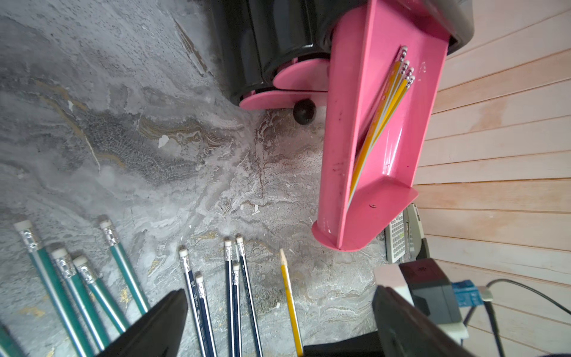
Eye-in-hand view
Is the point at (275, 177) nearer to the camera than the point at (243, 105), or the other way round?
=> point at (243, 105)
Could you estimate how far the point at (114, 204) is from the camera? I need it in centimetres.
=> 15.8
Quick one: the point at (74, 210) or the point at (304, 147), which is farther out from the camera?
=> point at (304, 147)
